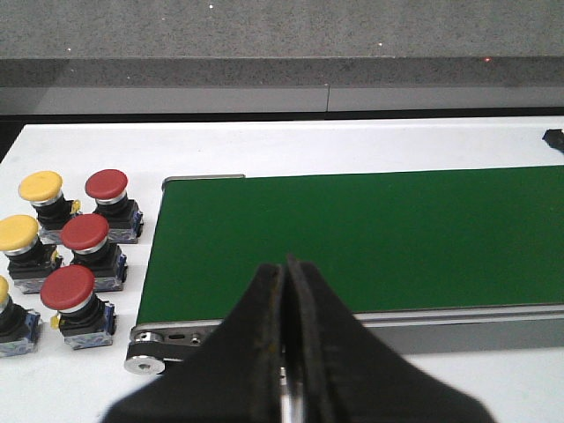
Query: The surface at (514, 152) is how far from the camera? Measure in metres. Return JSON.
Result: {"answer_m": 0.549}
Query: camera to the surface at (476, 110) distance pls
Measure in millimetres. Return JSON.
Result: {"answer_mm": 609}
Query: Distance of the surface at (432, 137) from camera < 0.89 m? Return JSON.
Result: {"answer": true}
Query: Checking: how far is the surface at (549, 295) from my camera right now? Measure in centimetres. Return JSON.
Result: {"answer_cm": 32.7}
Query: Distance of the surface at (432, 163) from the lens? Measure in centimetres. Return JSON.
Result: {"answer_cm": 53.6}
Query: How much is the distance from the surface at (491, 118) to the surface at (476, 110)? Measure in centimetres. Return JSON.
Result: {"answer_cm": 2.3}
